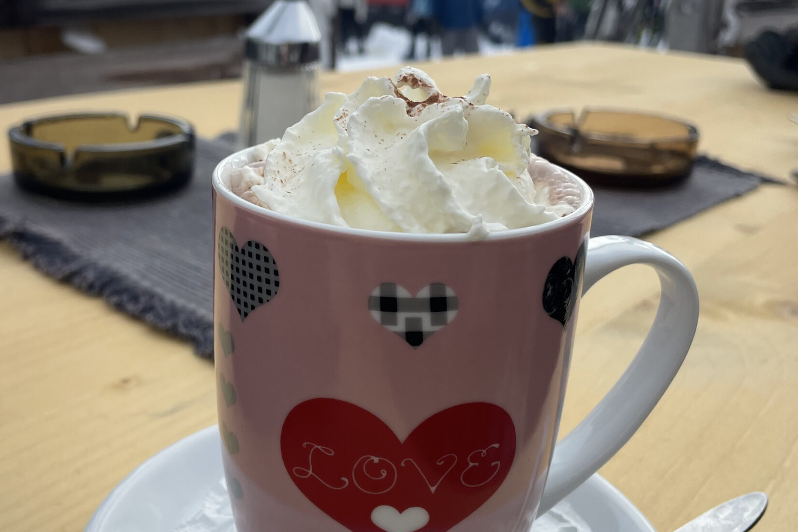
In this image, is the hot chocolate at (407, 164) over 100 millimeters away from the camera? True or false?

True

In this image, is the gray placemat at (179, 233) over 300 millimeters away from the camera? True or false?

True

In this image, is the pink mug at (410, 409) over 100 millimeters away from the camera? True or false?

True

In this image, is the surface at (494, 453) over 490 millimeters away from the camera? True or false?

False

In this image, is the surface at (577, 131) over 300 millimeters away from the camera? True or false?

True

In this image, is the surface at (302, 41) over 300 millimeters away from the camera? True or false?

True

